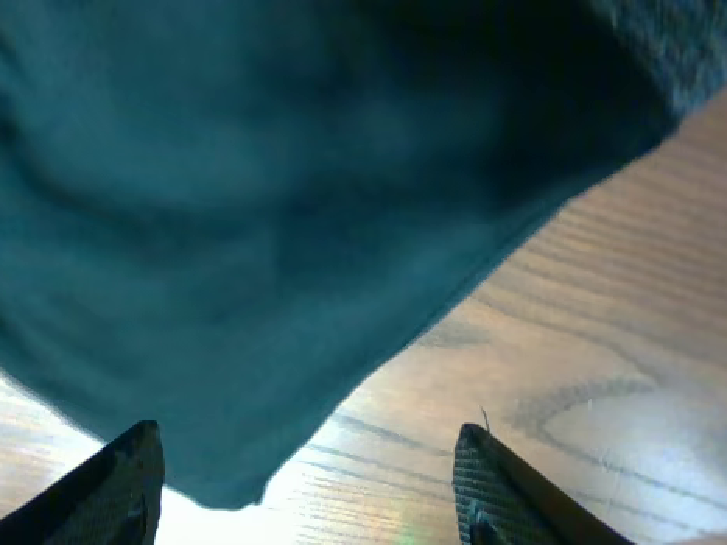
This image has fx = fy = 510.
the move, not forward, that aims the claw at the cloth at x=192, y=192?
A) right: 4.1 cm, then up: 2.5 cm
B) left: 4.1 cm, then down: 2.5 cm
C) right: 4.1 cm, then down: 2.5 cm
D) left: 4.1 cm, then up: 2.5 cm
Answer: D) left: 4.1 cm, then up: 2.5 cm
